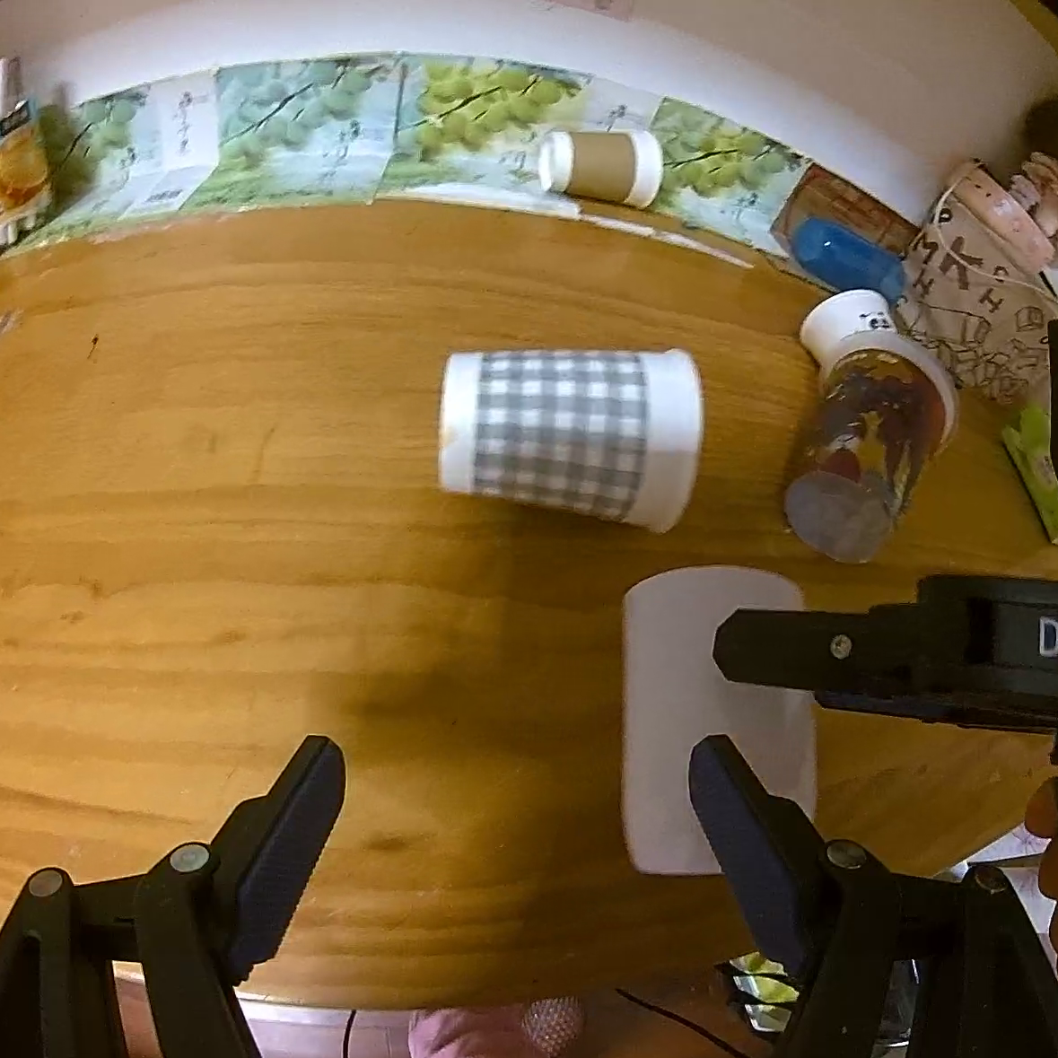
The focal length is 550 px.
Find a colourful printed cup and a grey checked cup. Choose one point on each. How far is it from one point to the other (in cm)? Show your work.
Colourful printed cup: at (869, 441), depth ≈ 20.0 cm
Grey checked cup: at (567, 436), depth ≈ 17.0 cm
Offset in the image plane ≈ 14.2 cm
Depth offset = 20.0 − 17.0 = 3.0 cm
Total distance = √(offset in the image plane² + depth offset²) = √(14.2² + 3.0²) = 14.5 cm
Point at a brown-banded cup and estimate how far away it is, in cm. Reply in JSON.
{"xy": [599, 163], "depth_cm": 31.3}
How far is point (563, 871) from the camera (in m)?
0.16
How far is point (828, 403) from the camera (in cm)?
23.2
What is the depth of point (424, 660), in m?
0.18
